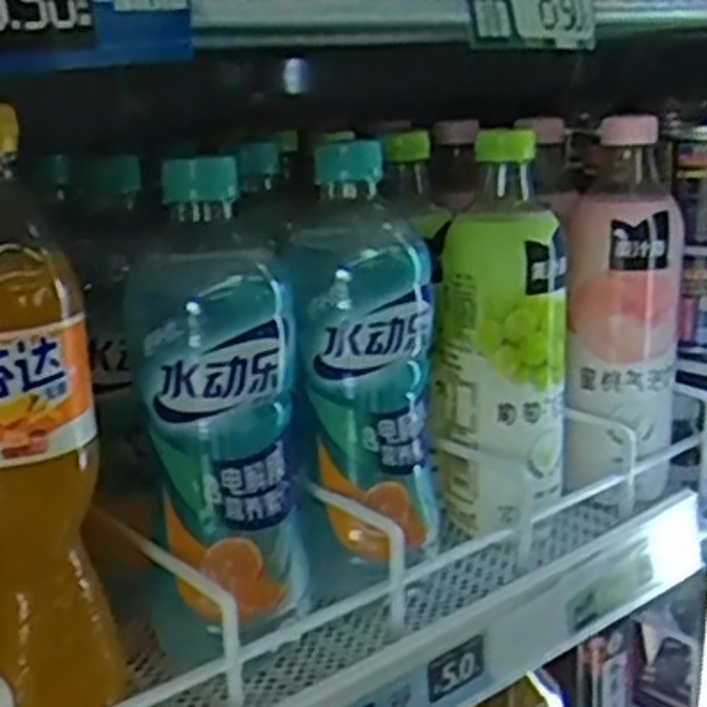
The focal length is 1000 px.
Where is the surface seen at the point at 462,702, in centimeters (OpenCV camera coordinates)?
(4.8, 15.3, 44.4)

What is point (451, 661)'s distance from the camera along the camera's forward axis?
0.436 m

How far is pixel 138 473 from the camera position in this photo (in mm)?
462

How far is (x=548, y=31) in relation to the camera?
38.5 cm

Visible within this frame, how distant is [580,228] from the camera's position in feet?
1.833

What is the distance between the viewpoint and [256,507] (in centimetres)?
41.3

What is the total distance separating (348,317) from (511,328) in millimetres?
108

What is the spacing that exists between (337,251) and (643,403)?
219mm

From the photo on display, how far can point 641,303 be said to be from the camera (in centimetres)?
56.6

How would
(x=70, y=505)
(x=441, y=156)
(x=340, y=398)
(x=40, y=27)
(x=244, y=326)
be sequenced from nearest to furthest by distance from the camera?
(x=40, y=27) < (x=70, y=505) < (x=244, y=326) < (x=340, y=398) < (x=441, y=156)

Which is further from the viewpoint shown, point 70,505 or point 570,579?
point 570,579

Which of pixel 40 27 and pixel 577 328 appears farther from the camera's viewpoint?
pixel 577 328

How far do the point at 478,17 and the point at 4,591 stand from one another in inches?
10.49

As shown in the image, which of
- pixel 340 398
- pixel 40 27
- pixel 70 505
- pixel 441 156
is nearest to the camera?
pixel 40 27

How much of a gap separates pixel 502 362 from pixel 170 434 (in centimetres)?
19.1

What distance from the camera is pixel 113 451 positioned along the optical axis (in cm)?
46.1

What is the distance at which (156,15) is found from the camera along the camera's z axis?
0.277 metres

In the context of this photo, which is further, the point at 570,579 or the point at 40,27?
the point at 570,579

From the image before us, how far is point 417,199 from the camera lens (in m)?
0.560

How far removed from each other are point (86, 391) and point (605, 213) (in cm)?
31.9

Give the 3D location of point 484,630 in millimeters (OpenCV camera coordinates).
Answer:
(57, 123, 448)

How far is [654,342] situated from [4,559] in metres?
0.378

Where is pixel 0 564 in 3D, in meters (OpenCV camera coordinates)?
(-0.126, 0.076, 0.350)
